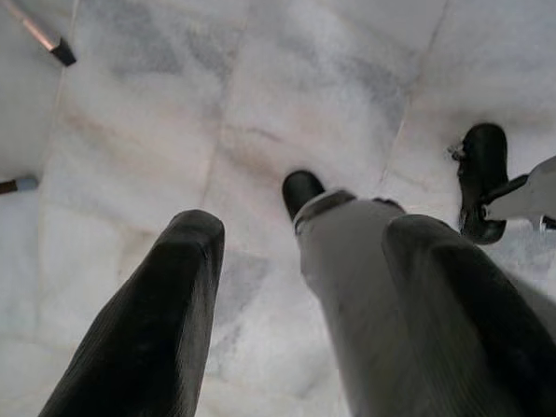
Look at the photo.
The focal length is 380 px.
Prompt: If I'm looking through this camera, how far away is the surface at (470, 305)?
A) 9.0 cm
B) 6.4 cm
Response: B

Prompt: How far from the camera would you say the surface at (418, 4) is?
A) 56.4 cm
B) 107.3 cm
C) 204.0 cm
Response: A

Prompt: Work out how far the surface at (462, 273) is from the camera's viewpoint.
A) 6.9 cm
B) 10.3 cm
Response: A

